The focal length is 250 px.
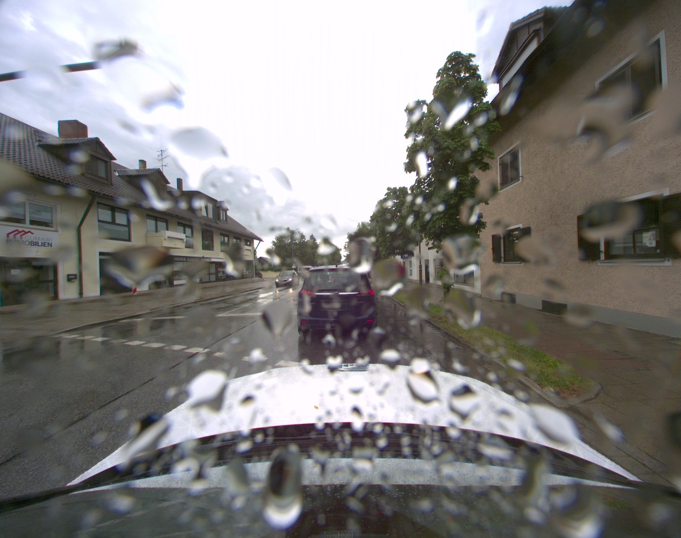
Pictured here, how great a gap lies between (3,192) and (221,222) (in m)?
19.7

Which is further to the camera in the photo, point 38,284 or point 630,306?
point 38,284

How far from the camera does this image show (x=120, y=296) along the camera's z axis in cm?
1304

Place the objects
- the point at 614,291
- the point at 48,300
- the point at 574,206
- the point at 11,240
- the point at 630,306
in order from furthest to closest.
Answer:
the point at 48,300, the point at 11,240, the point at 574,206, the point at 614,291, the point at 630,306

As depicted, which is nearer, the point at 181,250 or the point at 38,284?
the point at 38,284

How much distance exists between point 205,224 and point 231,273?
8686mm

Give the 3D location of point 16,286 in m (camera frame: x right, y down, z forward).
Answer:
(-17.50, 1.02, 13.58)

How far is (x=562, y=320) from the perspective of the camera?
650cm

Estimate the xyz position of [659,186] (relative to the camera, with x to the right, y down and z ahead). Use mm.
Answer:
(5942, -1522, 4825)

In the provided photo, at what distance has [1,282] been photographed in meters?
10.9

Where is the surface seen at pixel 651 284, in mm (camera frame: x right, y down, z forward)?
(6036, 324, 5022)

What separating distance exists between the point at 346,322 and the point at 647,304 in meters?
6.03

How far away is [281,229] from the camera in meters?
57.2

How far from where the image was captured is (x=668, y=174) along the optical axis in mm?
4680

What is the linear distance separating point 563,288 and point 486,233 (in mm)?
4664

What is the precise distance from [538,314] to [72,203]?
2173 cm

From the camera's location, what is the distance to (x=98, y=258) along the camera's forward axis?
1504 cm

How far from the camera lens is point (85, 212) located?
14.4 meters

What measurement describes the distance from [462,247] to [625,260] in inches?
334

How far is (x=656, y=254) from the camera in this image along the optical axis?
4885 millimetres

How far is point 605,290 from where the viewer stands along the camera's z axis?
5.95 m

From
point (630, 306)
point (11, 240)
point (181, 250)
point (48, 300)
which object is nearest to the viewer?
point (630, 306)
